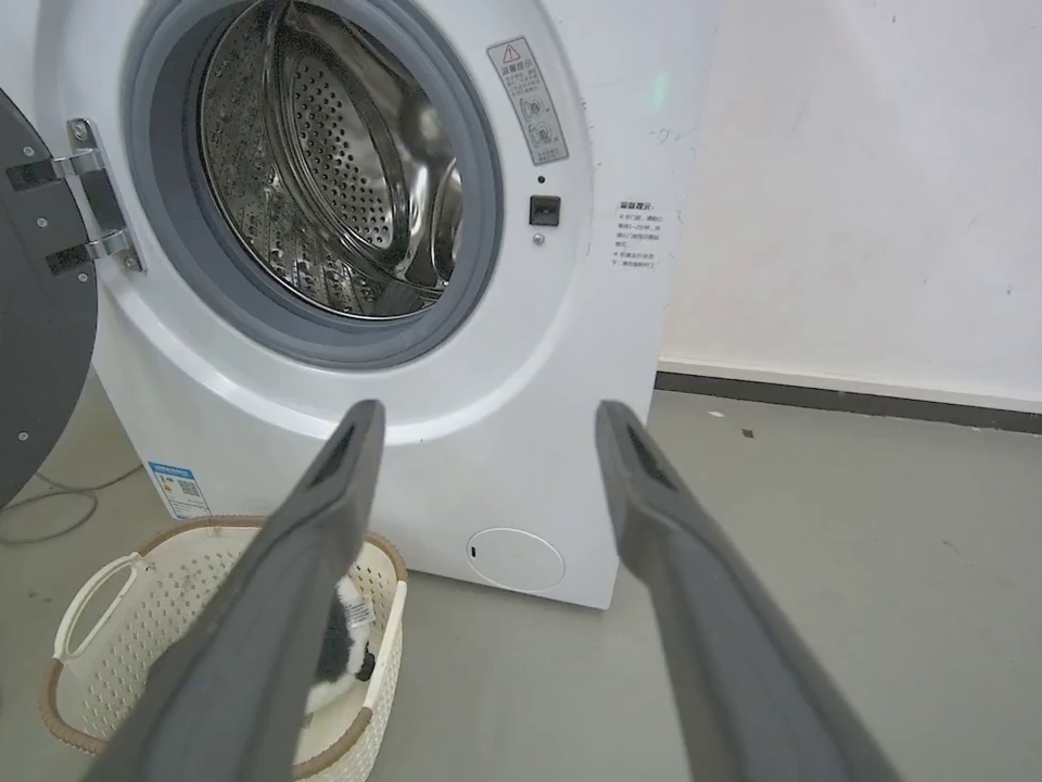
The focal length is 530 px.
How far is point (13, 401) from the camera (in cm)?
44.9
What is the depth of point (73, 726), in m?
0.43
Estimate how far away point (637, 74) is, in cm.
31.9
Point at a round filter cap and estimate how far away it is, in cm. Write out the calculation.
Pixel: (513, 559)
Edge pixels: (466, 548), (564, 571)
Apparent size = √((564 − 466)² + (571 − 548)²) = 101 px
Real size ≈ 11.4 cm
Depth = focal length × real size / apparent size = 530 × 11.4 / 101 = 59.8 cm
